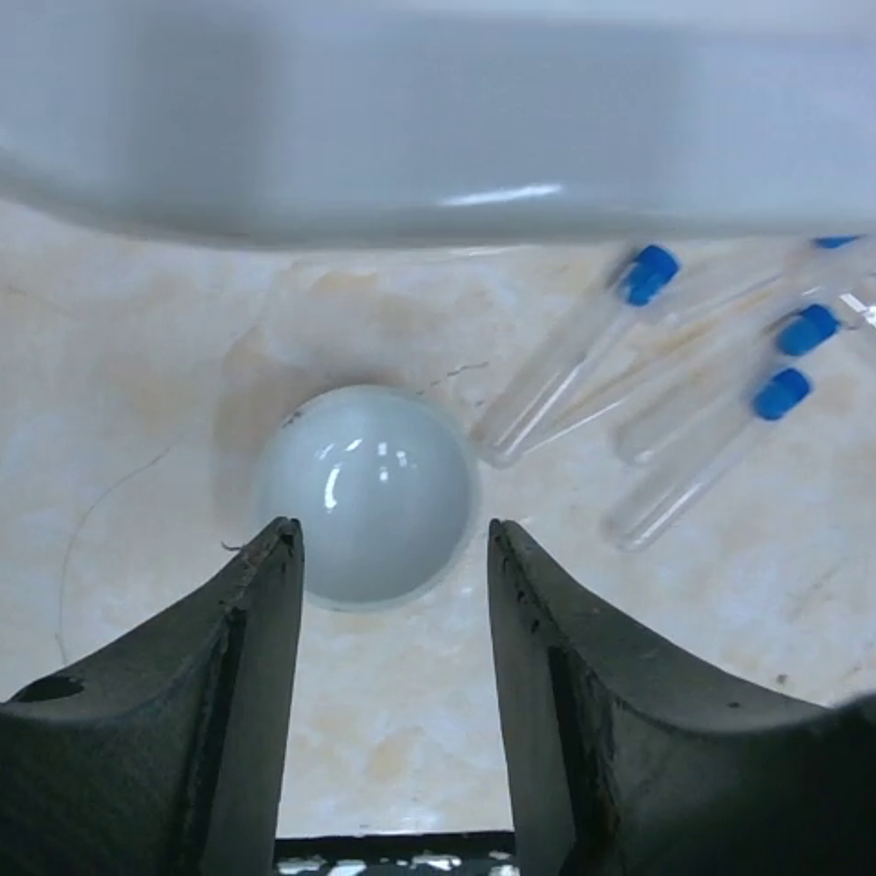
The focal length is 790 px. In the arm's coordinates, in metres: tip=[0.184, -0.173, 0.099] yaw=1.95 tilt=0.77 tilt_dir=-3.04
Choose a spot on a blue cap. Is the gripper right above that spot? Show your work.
Blue cap: at (652, 272)
Spot straight below the gripper: (329, 474)
Error right in the image ≈ 0.099 m
Error up in the image ≈ 0.057 m
Image right, in the arm's axes = (cos(yaw), sin(yaw)) = (cos(1.95), sin(1.95)) = (-0.370, 0.929)
Image up, in the arm's axes = (-sin(yaw), cos(yaw)) = (-0.929, -0.370)
Move = error right × image right + error up × image up = 0.099 × (-0.370, 0.929) + 0.057 × (-0.929, -0.370) = (-0.090, 0.071) m
New position = tip + move = (0.184, -0.173) + (-0.090, 0.071) = (0.094, -0.102) m
Length of the move = √((-0.090)² + 0.071²) = 0.115 m
Lined up (within 0.02 m)? 0.115 ≥ 0.02, so no
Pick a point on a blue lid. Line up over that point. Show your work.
Blue lid: at (814, 327)
Spot straight below the gripper: (329, 474)
Error right in the image ≈ 0.163 m
Error up in the image ≈ 0.041 m
Image right, in the arm's axes = (cos(yaw), sin(yaw)) = (cos(1.95), sin(1.95)) = (-0.370, 0.929)
Image up, in the arm's axes = (-sin(yaw), cos(yaw)) = (-0.929, -0.370)
Move = error right × image right + error up × image up = 0.163 × (-0.370, 0.929) + 0.041 × (-0.929, -0.370) = (-0.098, 0.136) m
New position = tip + move = (0.184, -0.173) + (-0.098, 0.136) = (0.086, -0.037) m
Length of the move = √((-0.098)² + 0.136²) = 0.168 m
Lined up before the move (within 0.02 m)? 0.168 ≥ 0.02, so no
